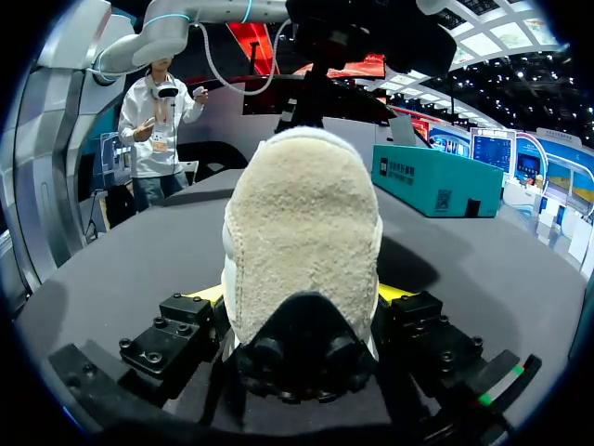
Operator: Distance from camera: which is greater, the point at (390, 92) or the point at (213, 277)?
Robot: The point at (390, 92)
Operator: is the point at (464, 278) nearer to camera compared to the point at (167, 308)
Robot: No
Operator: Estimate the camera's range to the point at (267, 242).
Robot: 7.0cm
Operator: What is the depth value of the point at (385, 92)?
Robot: 435.6cm
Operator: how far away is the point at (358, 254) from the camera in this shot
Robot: 7.1cm
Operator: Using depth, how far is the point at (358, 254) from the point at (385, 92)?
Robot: 593.1cm
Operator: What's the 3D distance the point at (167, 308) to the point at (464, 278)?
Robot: 26.7cm
